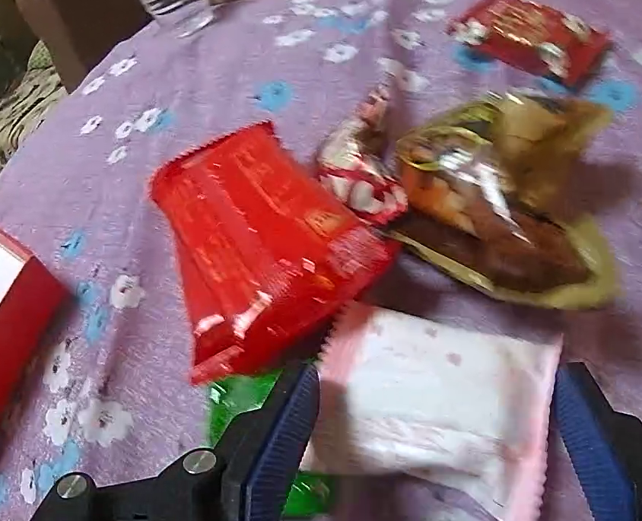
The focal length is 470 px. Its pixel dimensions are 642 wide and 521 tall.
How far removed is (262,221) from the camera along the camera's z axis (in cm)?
15.6

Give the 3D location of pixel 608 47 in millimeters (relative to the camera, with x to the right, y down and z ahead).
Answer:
(145, -114, 193)

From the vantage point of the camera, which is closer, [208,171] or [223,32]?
[208,171]

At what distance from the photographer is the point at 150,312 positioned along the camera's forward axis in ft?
0.619

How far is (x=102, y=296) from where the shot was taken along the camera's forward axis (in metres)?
0.208

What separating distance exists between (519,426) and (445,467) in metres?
0.021

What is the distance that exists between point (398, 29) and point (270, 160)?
0.475 feet

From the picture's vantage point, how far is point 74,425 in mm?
170

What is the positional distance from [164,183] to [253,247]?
66mm

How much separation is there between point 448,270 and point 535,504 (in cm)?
6.9

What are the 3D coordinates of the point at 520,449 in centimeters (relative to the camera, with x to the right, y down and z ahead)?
(4.6, 4.6, 9.8)

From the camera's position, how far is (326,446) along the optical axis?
11.6cm

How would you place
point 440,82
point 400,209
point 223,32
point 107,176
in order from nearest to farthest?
point 400,209
point 440,82
point 107,176
point 223,32

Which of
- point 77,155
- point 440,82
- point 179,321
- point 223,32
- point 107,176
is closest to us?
point 179,321

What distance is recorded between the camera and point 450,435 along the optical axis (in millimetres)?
104

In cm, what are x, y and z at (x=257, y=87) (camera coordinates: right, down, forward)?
(-4.2, -10.3, 27.0)

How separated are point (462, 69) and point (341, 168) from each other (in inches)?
3.95

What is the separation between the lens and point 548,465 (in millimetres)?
106

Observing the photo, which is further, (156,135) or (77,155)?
(77,155)

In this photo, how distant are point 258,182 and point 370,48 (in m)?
0.134

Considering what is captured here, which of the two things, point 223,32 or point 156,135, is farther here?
point 223,32

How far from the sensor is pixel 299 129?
22.8 cm

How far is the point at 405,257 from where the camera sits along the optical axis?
0.528ft
